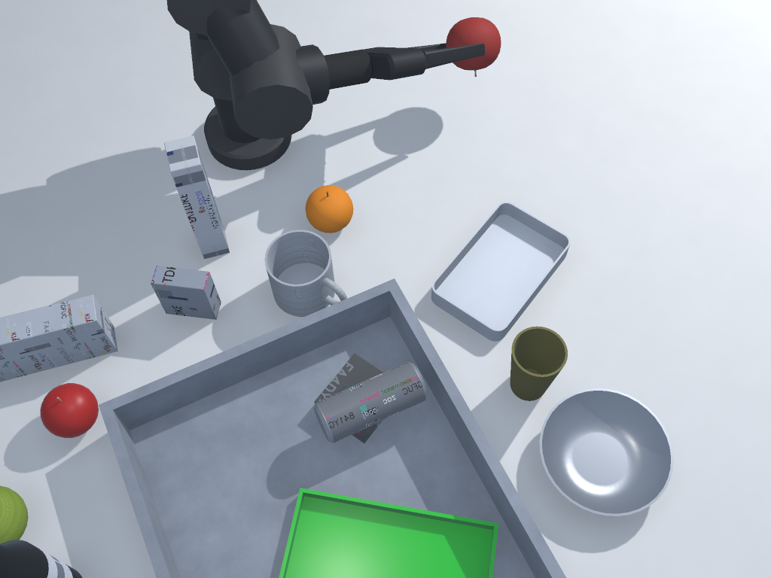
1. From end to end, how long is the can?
The span of the can along its longest direction is 0.136 meters.
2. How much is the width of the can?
The span of the can from edge to edge is 0.052 meters.
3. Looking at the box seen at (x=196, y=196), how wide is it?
The width across the box seen at (x=196, y=196) works out to 0.040 meters.
